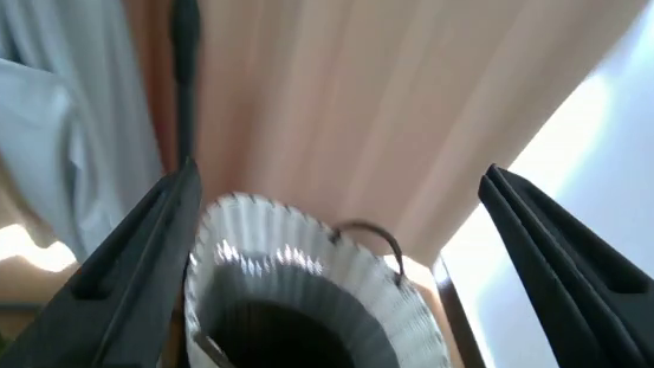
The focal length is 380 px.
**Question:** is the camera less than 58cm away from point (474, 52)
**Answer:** no

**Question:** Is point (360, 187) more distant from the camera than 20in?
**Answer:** yes

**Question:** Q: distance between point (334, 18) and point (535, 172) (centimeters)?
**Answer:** 61.0cm

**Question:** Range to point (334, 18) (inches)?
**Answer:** 25.3in

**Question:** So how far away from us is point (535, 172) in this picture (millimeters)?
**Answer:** 928mm

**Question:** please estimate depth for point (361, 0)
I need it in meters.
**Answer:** 0.630m

